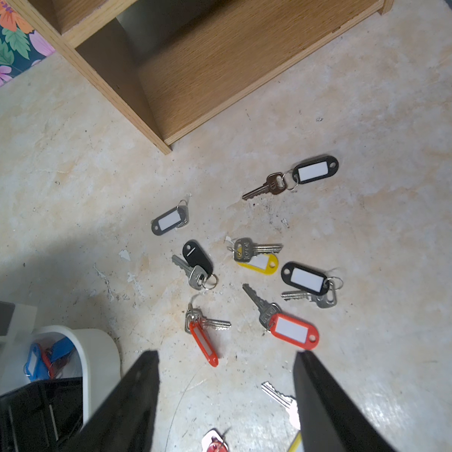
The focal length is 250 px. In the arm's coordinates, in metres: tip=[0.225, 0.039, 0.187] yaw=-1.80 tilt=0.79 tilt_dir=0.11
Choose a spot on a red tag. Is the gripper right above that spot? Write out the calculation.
Red tag: pixel (289, 328)
Spot straight below the gripper: (275, 322)
Gap right in the image ≈ 0.013 m
Gap up in the image ≈ -0.004 m
Image right, in the arm's axes = (cos(yaw), sin(yaw)) = (cos(-1.80), sin(-1.80)) = (-0.227, -0.974)
Image up, in the arm's axes = (-sin(yaw), cos(yaw)) = (0.974, -0.227)
Move = gap right * image right + gap up * image up = 0.013 * (-0.227, -0.974) + (-0.004) * (0.974, -0.227) = (-0.007, -0.012) m
New position = tip + move = (0.225, 0.039) + (-0.007, -0.012) = (0.218, 0.027) m
Distance to move = sqrt((-0.007)^2 + (-0.012)^2) = 0.014 m
Lined up (within 0.02 m)? 0.014 < 0.02, so yes
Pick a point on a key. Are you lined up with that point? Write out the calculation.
Key: pixel (246, 248)
Spot straight below the gripper: (275, 322)
Gap right in the image ≈ -0.028 m
Gap up in the image ≈ 0.072 m
Image right, in the arm's axes = (cos(yaw), sin(yaw)) = (cos(-1.80), sin(-1.80)) = (-0.227, -0.974)
Image up, in the arm's axes = (-sin(yaw), cos(yaw)) = (0.974, -0.227)
Move = gap right * image right + gap up * image up = -0.028 * (-0.227, -0.974) + 0.072 * (0.974, -0.227) = (0.076, 0.011) m
New position = tip + move = (0.225, 0.039) + (0.076, 0.011) = (0.301, 0.050) m
Distance to move = sqrt(0.076^2 + 0.011^2) = 0.077 m
Lined up (within 0.02 m)? 0.077 >= 0.02, so no
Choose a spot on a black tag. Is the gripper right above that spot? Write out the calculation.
Black tag: pixel (196, 258)
Spot straight below the gripper: (275, 322)
Gap right in the image ≈ -0.088 m
Gap up in the image ≈ 0.064 m
Image right, in the arm's axes = (cos(yaw), sin(yaw)) = (cos(-1.80), sin(-1.80)) = (-0.227, -0.974)
Image up, in the arm's axes = (-sin(yaw), cos(yaw)) = (0.974, -0.227)
Move = gap right * image right + gap up * image up = -0.088 * (-0.227, -0.974) + 0.064 * (0.974, -0.227) = (0.082, 0.071) m
New position = tip + move = (0.225, 0.039) + (0.082, 0.071) = (0.307, 0.110) m
Distance to move = sqrt(0.082^2 + 0.071^2) = 0.108 m
Lined up (within 0.02 m)? 0.108 >= 0.02, so no
